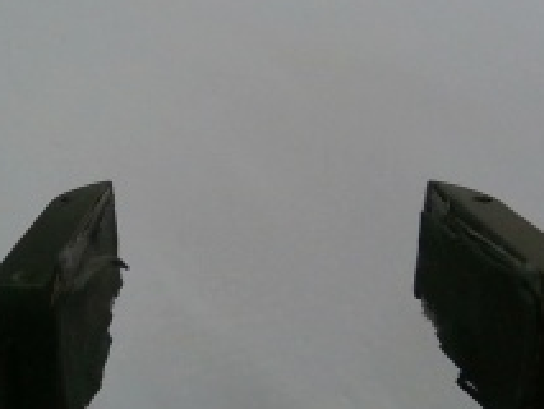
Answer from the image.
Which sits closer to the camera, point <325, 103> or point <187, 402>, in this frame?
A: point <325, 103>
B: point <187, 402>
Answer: B
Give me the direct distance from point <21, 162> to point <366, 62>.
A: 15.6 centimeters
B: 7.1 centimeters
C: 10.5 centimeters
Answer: A
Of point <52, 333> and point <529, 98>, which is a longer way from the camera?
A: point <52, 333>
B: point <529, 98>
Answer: B
